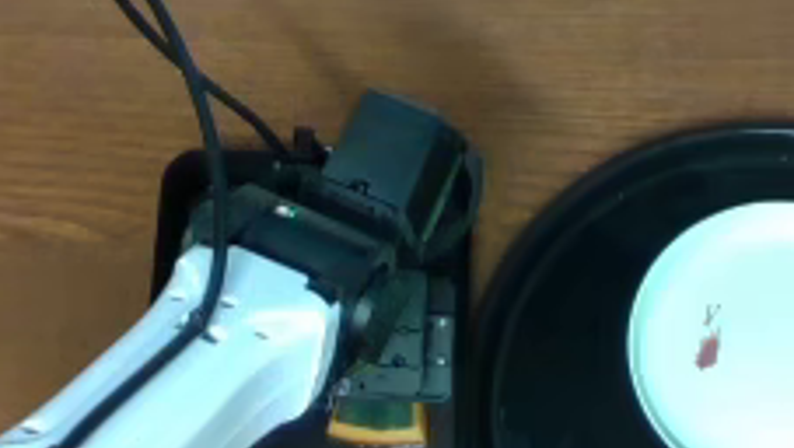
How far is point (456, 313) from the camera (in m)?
0.84
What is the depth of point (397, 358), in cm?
81.3
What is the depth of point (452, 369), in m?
0.83
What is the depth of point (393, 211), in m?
0.69
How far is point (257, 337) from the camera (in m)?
0.58
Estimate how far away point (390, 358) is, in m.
0.81
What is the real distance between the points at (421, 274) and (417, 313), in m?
0.02
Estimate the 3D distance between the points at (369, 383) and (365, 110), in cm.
16.9
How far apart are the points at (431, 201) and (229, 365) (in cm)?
18.6
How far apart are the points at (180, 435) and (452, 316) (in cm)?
32.3
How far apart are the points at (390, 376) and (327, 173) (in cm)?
15.1
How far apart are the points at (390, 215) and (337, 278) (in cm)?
7.9
